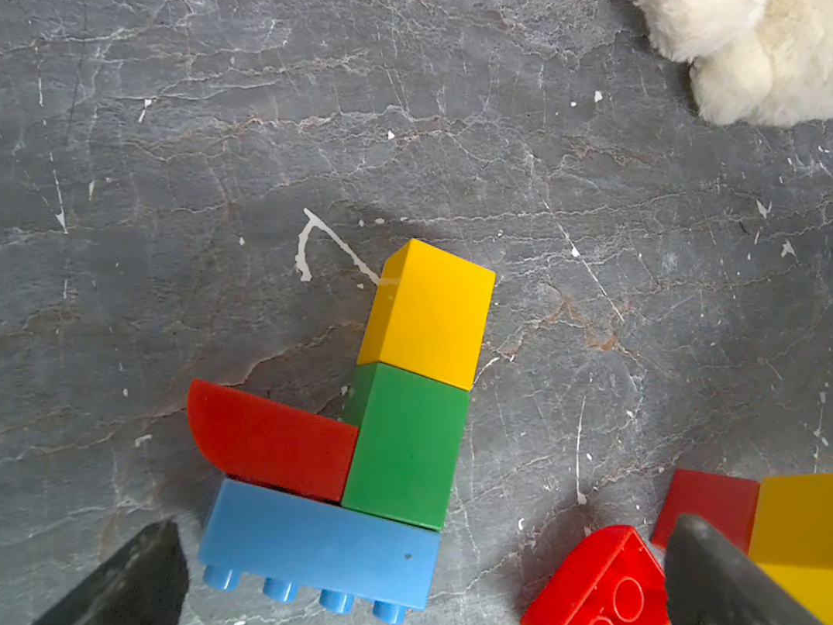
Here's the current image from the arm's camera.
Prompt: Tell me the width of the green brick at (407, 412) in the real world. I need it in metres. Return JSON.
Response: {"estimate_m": 0.031}

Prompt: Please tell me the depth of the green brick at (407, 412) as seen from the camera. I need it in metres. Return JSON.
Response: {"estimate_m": 0.156}

